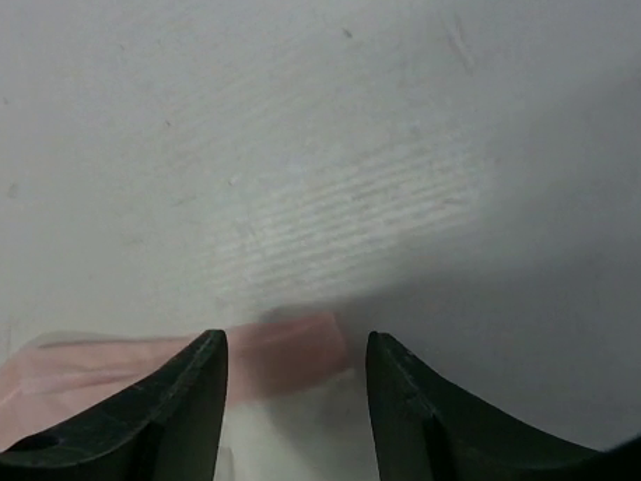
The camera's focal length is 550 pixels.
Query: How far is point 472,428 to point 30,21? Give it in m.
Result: 0.185 metres
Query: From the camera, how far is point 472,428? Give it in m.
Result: 0.080 metres
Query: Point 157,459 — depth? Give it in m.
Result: 0.081 metres
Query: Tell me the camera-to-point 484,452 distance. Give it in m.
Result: 0.065 metres
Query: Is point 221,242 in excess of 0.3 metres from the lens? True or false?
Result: false
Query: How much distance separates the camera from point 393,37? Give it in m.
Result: 0.144 metres
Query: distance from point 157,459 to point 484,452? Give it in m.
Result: 0.048 metres
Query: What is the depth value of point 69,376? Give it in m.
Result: 0.190 metres
